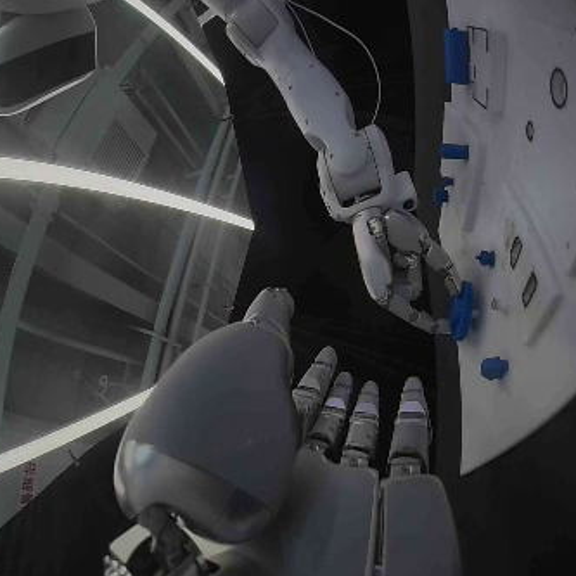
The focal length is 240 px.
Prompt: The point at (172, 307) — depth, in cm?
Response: 225.3cm

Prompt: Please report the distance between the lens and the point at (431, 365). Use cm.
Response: 93.1cm

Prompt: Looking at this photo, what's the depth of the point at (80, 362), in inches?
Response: 68.8in

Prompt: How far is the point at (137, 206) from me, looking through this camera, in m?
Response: 2.097m

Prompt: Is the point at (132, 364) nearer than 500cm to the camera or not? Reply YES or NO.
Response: YES

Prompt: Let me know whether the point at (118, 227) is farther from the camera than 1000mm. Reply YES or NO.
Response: YES

